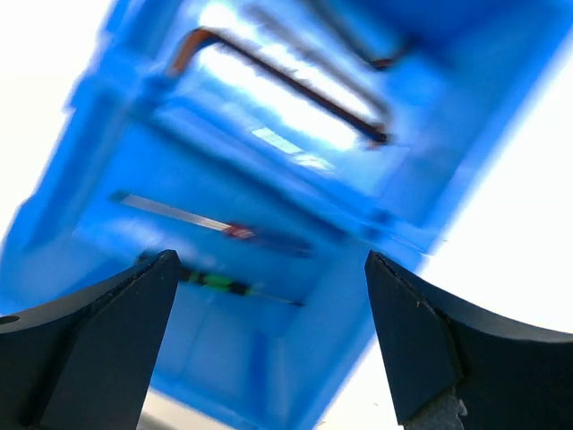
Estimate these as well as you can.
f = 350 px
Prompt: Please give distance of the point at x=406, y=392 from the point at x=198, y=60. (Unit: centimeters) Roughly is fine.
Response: Roughly 27 centimeters.

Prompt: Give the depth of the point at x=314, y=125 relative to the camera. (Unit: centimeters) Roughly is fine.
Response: It's 29 centimeters away.

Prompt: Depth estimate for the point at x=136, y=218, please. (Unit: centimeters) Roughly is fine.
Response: It's 30 centimeters away.

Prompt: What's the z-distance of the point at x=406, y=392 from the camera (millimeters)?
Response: Approximately 102 millimeters.

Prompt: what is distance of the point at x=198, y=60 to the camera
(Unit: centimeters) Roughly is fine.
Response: 27 centimeters.

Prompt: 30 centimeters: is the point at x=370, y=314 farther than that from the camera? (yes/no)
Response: no

